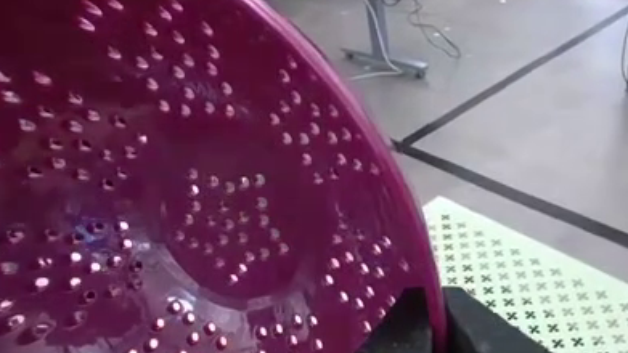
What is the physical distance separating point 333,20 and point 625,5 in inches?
81.82

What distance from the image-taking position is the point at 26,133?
156 millimetres

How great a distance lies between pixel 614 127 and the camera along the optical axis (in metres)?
2.23

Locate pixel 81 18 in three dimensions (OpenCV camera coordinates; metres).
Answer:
(-0.053, -0.036, 0.132)

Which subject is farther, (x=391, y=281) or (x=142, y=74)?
(x=142, y=74)

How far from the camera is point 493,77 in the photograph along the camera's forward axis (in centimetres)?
288.6

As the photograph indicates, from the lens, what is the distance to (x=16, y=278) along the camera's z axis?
0.526 feet

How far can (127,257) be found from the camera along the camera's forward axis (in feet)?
0.55

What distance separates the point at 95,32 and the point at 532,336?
0.27 meters

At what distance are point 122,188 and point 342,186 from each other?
72mm

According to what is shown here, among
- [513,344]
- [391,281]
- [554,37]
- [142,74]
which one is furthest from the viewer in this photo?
[554,37]

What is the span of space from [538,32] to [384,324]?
3671 mm

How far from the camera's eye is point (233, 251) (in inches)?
6.29

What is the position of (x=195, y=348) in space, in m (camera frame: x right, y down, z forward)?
(-0.036, 0.053, 0.160)

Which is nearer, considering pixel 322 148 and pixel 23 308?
pixel 322 148

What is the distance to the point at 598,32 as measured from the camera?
10.258ft

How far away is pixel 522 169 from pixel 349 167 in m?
2.17

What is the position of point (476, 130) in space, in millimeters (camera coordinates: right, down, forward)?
(782, -220, 2452)

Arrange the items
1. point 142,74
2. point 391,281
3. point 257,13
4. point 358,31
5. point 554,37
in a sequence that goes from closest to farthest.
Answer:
point 257,13, point 391,281, point 142,74, point 554,37, point 358,31

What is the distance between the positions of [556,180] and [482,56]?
53.98 inches

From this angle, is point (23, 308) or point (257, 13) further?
point (23, 308)

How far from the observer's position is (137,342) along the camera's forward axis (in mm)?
163

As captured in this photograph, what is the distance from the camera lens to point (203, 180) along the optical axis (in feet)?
0.52
